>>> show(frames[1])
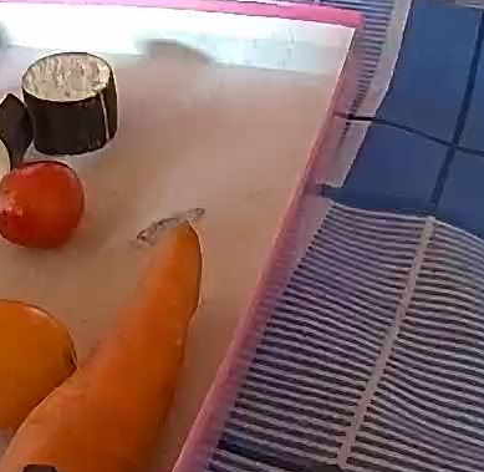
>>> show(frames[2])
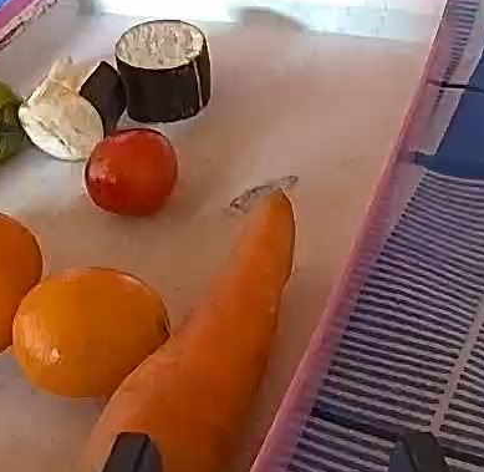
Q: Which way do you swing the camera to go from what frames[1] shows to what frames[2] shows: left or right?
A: left
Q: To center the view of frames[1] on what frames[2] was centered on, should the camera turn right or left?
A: left
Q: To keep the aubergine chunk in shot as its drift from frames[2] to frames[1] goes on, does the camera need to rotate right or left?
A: left
